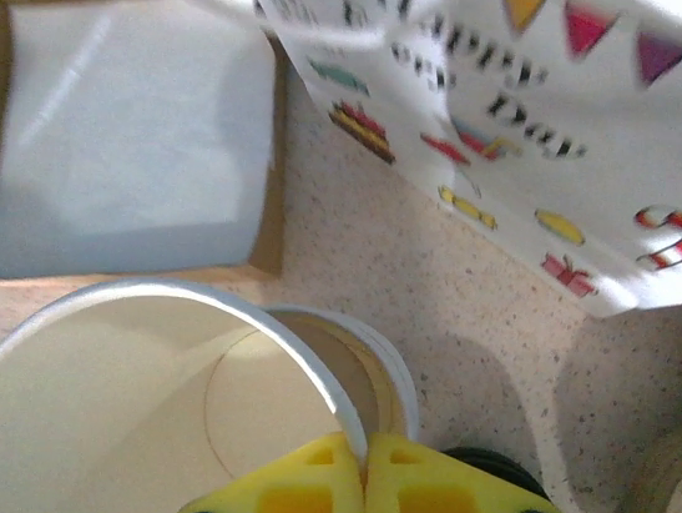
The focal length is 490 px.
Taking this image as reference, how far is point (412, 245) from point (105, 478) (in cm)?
21.9

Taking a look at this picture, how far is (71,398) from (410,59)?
5.17 inches

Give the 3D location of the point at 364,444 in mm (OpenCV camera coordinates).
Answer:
(4, 31, 80)

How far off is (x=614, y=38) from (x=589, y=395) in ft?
0.77

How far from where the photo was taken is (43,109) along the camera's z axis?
35.7cm

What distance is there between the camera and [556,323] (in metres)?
0.28

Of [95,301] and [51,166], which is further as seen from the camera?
[51,166]

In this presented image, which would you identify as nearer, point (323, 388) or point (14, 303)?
point (323, 388)

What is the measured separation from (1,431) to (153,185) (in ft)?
0.82

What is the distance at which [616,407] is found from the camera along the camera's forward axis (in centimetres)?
26.8

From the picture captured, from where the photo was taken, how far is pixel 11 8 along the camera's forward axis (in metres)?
0.37

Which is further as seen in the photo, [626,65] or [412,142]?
[412,142]

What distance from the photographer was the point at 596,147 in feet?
0.42

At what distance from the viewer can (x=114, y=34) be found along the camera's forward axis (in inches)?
14.03

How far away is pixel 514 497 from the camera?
0.210ft

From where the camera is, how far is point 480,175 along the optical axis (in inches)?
8.71

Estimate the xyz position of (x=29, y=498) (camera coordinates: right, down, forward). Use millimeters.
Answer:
(-69, 54, 108)

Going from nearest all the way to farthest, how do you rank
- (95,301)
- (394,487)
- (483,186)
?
(394,487) < (95,301) < (483,186)

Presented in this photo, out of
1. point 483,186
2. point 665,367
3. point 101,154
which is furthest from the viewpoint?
point 101,154

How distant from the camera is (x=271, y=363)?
6.30 inches

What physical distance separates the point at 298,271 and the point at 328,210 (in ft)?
0.15

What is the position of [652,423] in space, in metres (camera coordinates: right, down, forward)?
(0.175, 0.094, 0.262)

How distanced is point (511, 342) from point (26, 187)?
34.1cm
